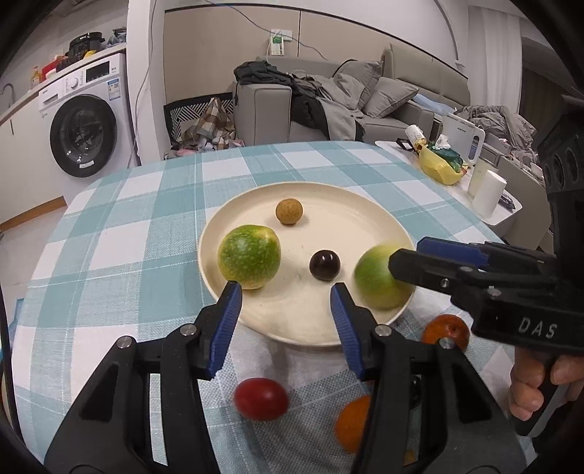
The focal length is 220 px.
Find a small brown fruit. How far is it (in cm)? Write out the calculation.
Position in the image: (288, 209)
Endpoints: (275, 211), (302, 211)
Size in pixels = 302 - 275 = 27 px
Physical size ≈ 2.8 cm
Distance = focal length * physical size / size in pixels = 220 * 2.8 / 27 = 22.8 cm
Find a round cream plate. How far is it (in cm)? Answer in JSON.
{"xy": [291, 310], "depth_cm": 16.5}
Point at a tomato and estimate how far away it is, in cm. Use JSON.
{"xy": [260, 399], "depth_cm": 9.2}
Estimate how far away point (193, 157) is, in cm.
39.6
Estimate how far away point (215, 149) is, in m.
1.389
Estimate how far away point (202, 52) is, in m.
1.174
